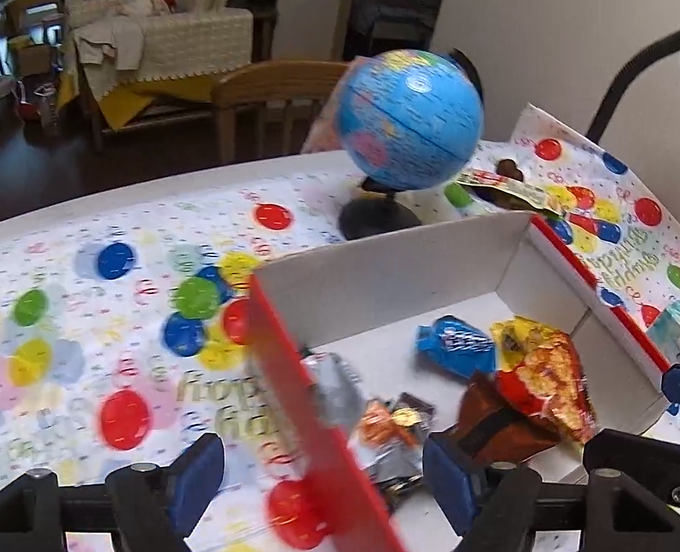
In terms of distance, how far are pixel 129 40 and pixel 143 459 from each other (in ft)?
5.625

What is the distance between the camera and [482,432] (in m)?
0.281

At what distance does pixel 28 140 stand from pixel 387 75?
2.252 meters

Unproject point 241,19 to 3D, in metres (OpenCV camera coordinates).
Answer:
(-0.379, -1.039, 1.695)

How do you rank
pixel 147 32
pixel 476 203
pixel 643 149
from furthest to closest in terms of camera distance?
pixel 147 32
pixel 643 149
pixel 476 203

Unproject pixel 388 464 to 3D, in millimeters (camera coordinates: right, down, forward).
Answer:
(30, 114, 274)

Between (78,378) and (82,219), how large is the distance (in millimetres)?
213

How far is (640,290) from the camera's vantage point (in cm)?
54.5

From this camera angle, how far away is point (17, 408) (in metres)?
0.311

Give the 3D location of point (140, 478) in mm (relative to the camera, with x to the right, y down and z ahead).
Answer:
(-44, 44, 92)

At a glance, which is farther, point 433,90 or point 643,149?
point 643,149

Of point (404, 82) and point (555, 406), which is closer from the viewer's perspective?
point (555, 406)

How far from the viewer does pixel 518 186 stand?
2.044 ft

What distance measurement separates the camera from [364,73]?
16.16 inches

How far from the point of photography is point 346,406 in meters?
0.284

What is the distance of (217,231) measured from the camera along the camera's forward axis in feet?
1.619

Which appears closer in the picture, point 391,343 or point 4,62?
point 391,343

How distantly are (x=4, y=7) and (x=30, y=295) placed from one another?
3596mm

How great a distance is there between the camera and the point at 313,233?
0.514m

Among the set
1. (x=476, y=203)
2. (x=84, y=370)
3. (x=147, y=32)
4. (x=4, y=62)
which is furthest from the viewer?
(x=4, y=62)

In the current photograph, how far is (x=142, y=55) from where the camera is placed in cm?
160.7

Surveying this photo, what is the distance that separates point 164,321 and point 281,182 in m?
0.251

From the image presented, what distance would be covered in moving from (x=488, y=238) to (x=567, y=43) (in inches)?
26.58
